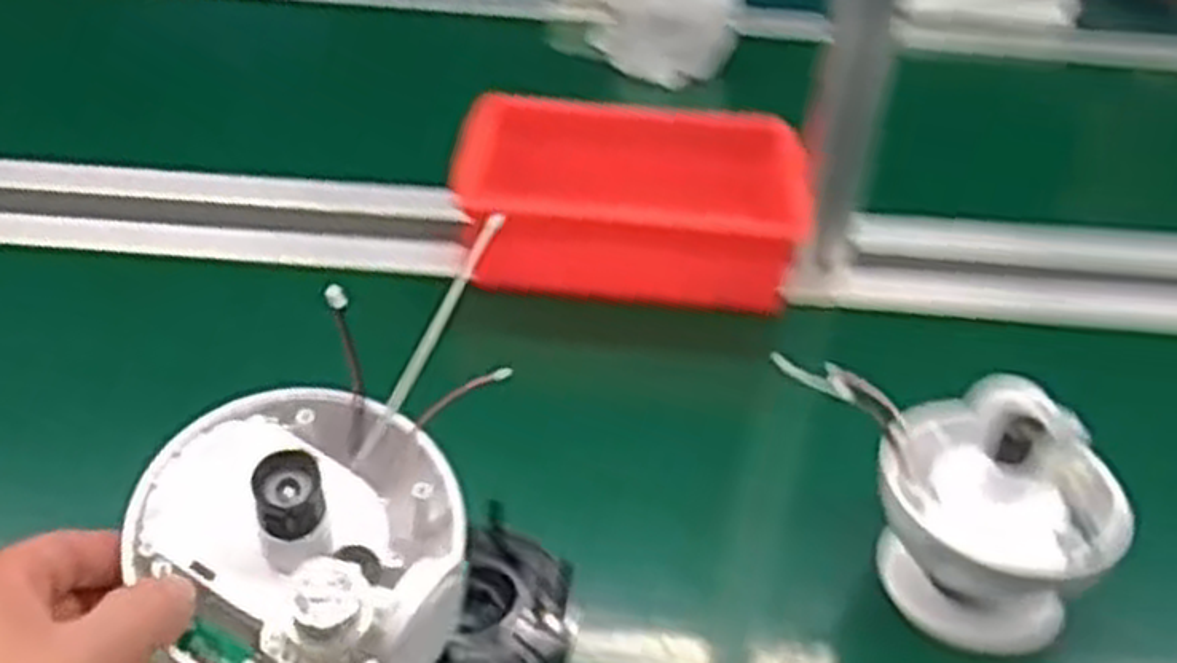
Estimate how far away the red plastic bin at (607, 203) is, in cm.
89.1
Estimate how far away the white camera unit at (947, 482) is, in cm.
62.6
